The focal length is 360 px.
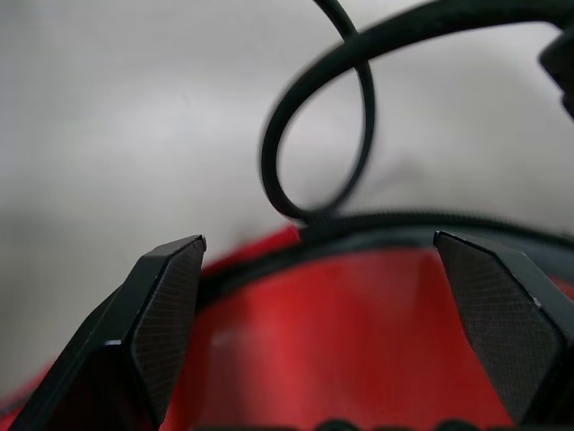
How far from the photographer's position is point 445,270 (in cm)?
9.6

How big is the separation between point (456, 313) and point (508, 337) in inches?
1.03

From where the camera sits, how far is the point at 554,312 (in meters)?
0.061

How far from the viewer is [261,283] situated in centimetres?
10.4

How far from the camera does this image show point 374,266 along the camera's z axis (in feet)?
0.354

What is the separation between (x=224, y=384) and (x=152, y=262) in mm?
41

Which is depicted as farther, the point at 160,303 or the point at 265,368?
the point at 265,368

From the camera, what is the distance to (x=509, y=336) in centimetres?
7.0

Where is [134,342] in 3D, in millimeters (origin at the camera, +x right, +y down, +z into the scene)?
(-25, 22, 60)

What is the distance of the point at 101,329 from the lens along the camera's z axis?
6.0 cm

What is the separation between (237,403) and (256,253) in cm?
4.1

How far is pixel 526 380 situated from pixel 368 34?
0.244 ft

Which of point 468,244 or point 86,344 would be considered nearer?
point 86,344

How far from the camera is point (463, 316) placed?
0.287 feet

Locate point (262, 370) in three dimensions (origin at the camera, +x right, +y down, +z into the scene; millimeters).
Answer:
(-5, 42, 95)

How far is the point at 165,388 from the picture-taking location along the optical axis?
7.1cm

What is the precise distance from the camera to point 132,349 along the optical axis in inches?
2.34

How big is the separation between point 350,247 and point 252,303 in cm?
3.5

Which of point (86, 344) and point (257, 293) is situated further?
point (257, 293)

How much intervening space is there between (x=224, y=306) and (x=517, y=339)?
0.070 meters

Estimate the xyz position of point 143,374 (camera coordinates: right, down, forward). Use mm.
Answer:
(-25, 28, 62)
